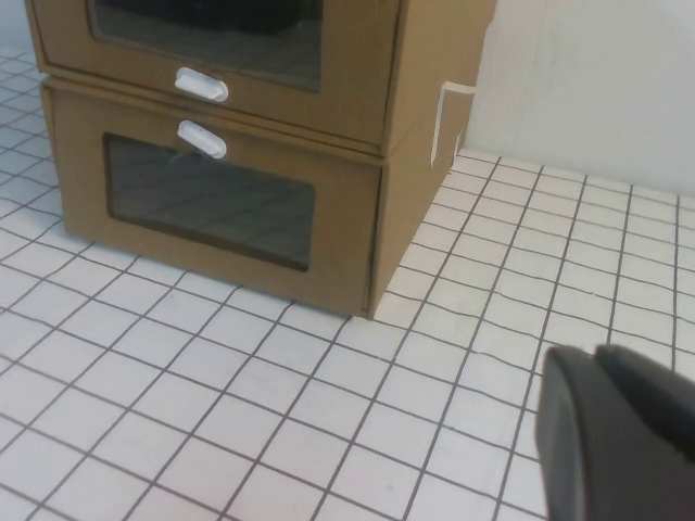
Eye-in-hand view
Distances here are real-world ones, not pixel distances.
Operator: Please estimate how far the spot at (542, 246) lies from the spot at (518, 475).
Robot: Roughly 26.7 centimeters in a straight line.
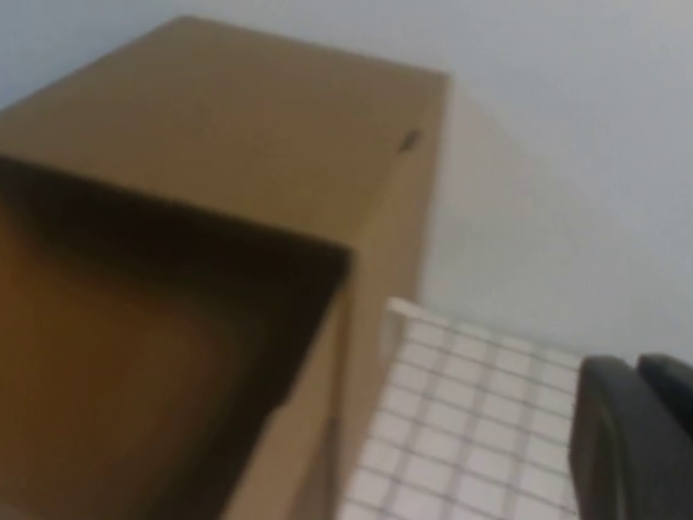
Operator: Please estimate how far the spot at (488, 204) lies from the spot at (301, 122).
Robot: Roughly 25.0 centimeters in a straight line.
